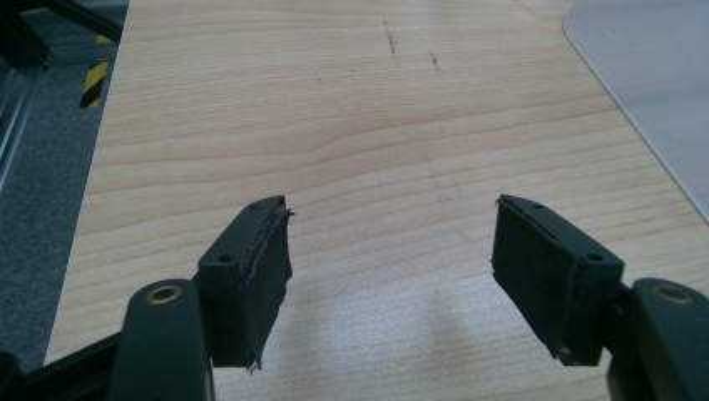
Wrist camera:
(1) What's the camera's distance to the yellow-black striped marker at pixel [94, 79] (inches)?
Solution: Around 44.7 in
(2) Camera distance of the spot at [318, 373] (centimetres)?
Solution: Around 11.9 cm
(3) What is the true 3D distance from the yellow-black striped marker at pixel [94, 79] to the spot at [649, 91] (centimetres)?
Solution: Around 139.8 cm
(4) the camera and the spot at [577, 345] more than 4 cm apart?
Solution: Yes
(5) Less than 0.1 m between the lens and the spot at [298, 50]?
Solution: No
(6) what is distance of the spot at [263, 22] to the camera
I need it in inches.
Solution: Around 8.5 in
